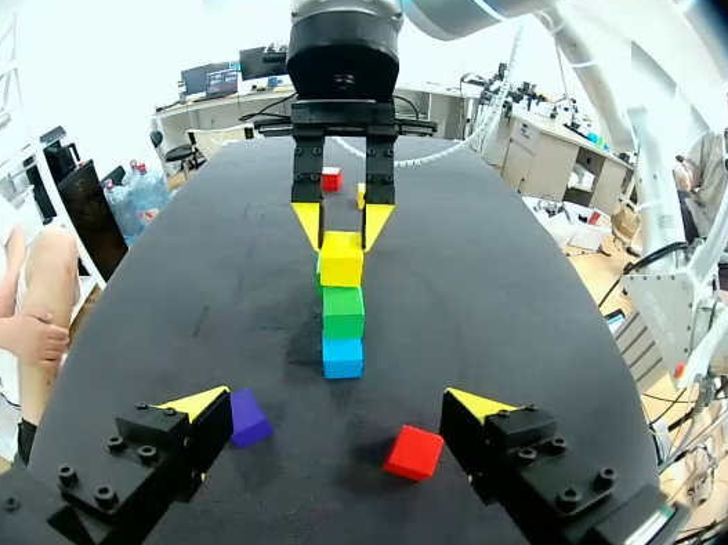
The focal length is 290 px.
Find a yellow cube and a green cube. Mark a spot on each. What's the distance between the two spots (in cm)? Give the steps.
Yellow cube: pixel (341, 258), depth: about 20.7 cm
Green cube: pixel (341, 301), depth: about 21.7 cm
Gap across the image: about 3.1 cm
Depth gap = 21.7 - 20.7 = 1.0 cm
Total distance = sqrt(gap across the image^2 + depth gap^2) = sqrt(3.1^2 + 1.0^2) = 3.3 cm
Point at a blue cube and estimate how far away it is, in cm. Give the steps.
Position in the image: (341, 355)
Opposite edges: (323, 358), (362, 358)
Apparent span = 362 - 323 = 39 px
Real span: about 2.9 cm
Depth = focal length * real span / apparent span = 290 * 2.9 / 39 = 21.6 cm
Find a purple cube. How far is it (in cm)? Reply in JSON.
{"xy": [253, 425], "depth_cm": 18.0}
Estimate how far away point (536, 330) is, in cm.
25.9
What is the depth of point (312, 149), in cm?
19.7
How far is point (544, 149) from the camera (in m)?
1.401
